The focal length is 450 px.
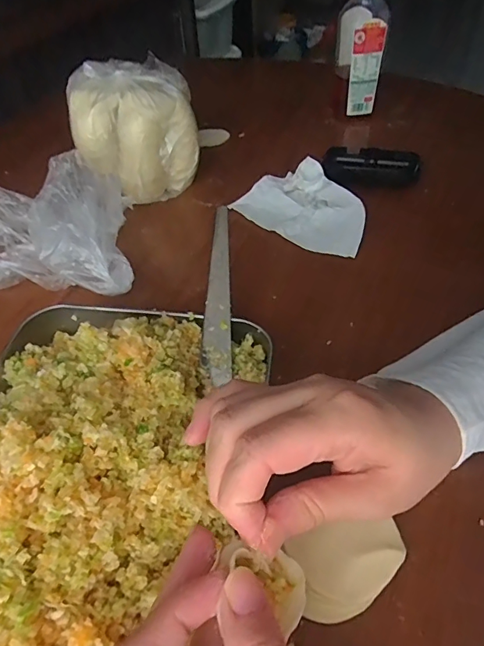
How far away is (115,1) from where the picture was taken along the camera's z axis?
3.451 feet

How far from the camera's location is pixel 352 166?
1.835 feet

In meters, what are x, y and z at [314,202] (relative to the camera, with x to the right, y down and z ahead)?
(0.081, -0.135, 0.505)

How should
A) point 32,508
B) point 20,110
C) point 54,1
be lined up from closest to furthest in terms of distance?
point 32,508 → point 20,110 → point 54,1

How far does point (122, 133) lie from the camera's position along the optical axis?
0.489m

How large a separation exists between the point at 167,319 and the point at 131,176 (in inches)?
9.72

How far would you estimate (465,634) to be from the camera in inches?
9.44

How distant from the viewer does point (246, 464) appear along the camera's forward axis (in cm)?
17.9

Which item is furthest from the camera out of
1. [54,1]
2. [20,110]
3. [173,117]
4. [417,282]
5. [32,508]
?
[54,1]

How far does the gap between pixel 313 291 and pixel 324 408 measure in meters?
0.241

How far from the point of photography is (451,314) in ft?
1.263

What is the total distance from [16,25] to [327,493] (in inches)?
39.70

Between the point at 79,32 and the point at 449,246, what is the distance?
0.980 m

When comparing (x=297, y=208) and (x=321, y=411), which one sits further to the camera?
(x=297, y=208)

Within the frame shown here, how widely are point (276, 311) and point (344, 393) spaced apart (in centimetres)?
22.1

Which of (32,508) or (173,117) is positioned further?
(173,117)

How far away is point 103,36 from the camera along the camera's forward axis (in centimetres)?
106.4

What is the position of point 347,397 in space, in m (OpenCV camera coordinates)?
(0.045, 0.032, 0.192)

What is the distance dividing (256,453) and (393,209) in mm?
382

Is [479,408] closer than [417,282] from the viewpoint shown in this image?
Yes

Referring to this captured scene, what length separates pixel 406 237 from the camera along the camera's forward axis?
45.5 cm

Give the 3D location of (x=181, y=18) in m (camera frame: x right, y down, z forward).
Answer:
(-0.172, -0.859, 1.275)

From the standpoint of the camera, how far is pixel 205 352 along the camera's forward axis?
0.326 meters
